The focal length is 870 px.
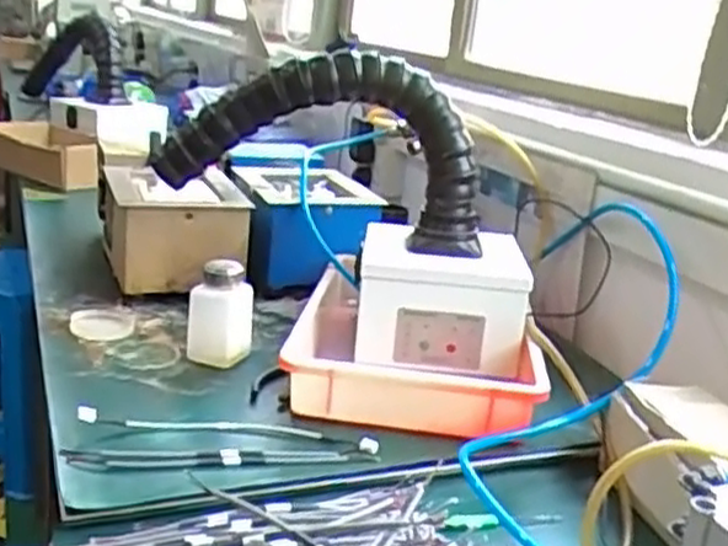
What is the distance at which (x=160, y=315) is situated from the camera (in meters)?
1.02

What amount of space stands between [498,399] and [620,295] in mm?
294

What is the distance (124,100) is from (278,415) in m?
1.14

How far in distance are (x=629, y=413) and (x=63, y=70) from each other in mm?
1656

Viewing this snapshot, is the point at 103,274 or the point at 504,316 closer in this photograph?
the point at 504,316

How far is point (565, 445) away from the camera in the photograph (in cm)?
79.3

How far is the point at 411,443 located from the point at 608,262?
1.072 ft

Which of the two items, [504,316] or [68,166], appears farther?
[68,166]

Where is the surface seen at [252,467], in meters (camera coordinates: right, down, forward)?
(-0.091, 0.160, 0.714)

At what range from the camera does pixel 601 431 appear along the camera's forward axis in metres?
0.80

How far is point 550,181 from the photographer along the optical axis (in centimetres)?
121.9

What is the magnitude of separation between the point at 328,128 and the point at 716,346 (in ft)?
3.43

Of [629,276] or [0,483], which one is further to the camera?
[0,483]

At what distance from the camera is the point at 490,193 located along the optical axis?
1221 millimetres

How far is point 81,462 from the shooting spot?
0.70m

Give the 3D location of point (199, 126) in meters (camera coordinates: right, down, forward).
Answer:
(-0.170, -0.152, 0.901)

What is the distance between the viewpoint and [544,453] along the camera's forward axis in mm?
785

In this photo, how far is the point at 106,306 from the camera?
102.7cm

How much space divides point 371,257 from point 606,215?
27.5cm

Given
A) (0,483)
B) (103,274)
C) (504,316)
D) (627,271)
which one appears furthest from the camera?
(0,483)

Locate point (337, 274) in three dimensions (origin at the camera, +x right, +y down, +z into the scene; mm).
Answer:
(-33, 2, 1071)

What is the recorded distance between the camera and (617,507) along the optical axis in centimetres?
73.2

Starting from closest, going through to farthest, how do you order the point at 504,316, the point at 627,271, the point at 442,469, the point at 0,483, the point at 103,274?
the point at 442,469 < the point at 504,316 < the point at 627,271 < the point at 103,274 < the point at 0,483
